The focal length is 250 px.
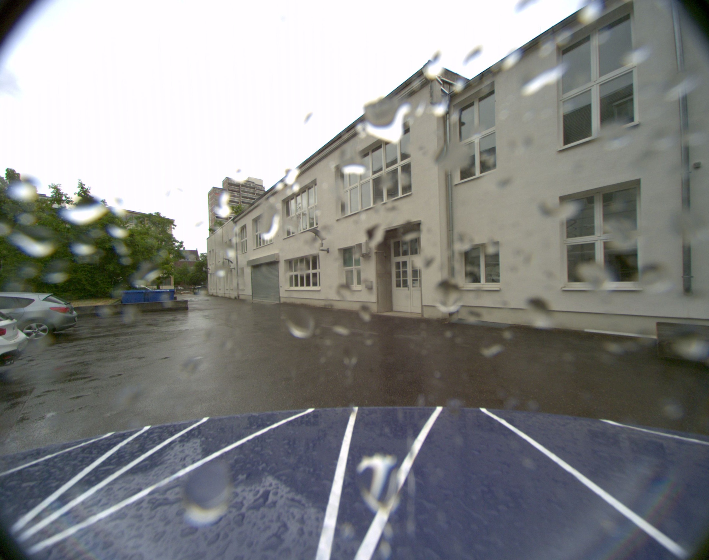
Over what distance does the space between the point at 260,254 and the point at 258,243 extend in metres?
2.48

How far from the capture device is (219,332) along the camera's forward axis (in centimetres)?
889

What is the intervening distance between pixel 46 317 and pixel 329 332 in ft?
28.2

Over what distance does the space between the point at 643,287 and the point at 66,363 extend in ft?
42.0

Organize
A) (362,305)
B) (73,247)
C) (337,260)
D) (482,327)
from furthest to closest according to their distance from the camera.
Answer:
1. (73,247)
2. (337,260)
3. (362,305)
4. (482,327)

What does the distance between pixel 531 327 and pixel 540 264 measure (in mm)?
1753

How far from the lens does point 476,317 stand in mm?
8123

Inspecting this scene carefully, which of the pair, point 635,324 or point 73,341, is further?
point 73,341

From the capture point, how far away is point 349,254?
13110 mm

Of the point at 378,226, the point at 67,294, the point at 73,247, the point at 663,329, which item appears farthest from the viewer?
the point at 73,247

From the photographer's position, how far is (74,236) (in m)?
19.1

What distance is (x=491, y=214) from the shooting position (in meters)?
7.62

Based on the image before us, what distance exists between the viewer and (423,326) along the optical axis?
8.62m

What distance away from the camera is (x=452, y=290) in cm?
854

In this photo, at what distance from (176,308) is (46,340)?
6626mm

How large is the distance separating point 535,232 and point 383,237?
524 centimetres

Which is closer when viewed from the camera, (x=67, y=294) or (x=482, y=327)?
(x=482, y=327)

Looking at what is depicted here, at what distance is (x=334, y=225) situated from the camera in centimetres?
1297

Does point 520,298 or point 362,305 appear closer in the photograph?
point 520,298

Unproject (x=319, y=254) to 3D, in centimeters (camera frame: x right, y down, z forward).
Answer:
(-204, -160, 1413)

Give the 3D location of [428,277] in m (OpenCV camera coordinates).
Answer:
(2.56, -0.19, 8.75)

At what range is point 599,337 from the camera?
5889mm

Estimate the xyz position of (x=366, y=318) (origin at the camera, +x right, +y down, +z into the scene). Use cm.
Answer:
(45, 148, 1035)
